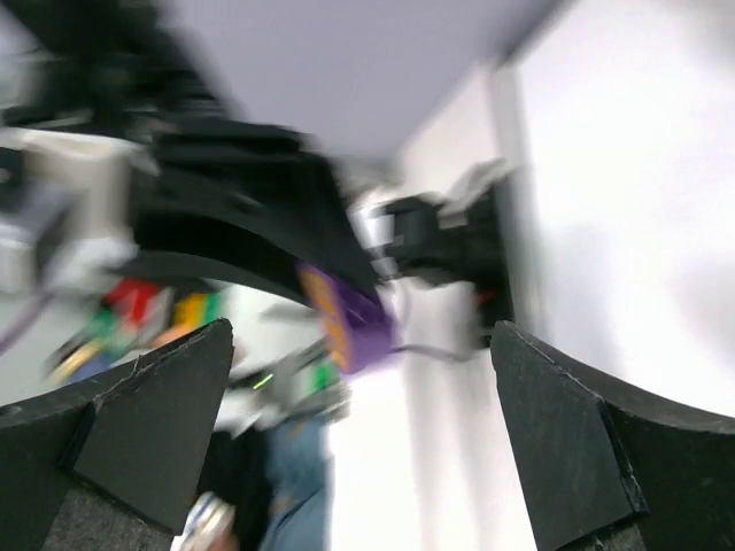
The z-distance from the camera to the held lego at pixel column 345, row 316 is 22.4 centimeters.
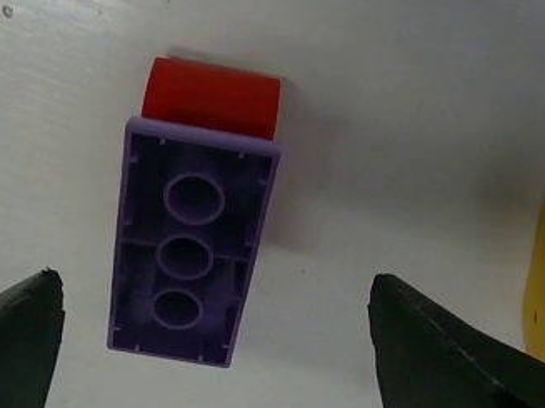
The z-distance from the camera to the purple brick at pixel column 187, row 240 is 14.7 centimeters.
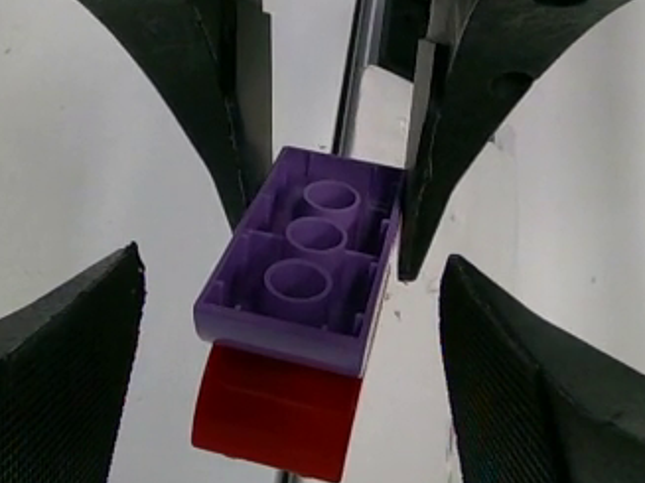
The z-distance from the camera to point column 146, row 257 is 40.0 centimeters.
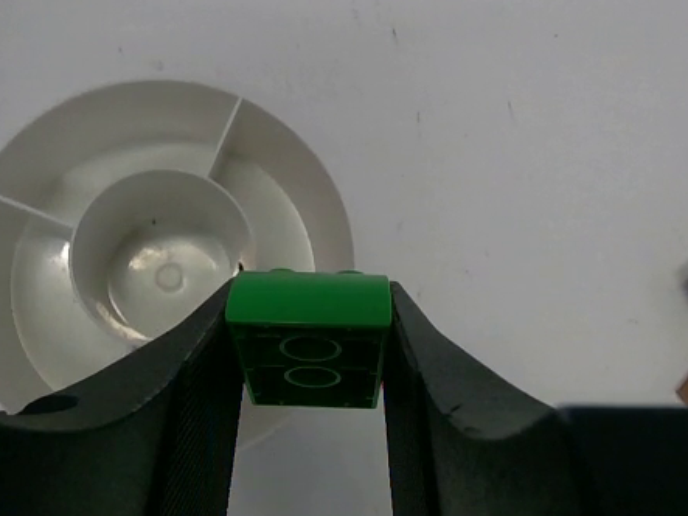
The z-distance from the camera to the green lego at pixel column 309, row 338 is 12.5 centimeters.
